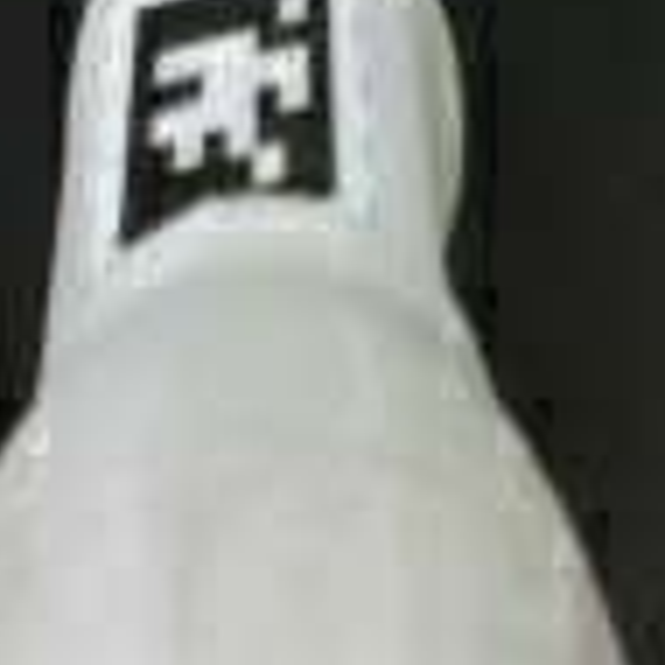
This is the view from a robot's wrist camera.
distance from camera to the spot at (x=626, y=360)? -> Depth: 14.4 centimetres.
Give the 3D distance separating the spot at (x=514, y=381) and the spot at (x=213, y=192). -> It comes to 5.9 centimetres.
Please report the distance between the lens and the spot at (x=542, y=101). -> It's 15.9 centimetres away.
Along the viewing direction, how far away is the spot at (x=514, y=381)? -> 14.3 centimetres.
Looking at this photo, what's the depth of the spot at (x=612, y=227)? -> 15.1 centimetres from the camera.
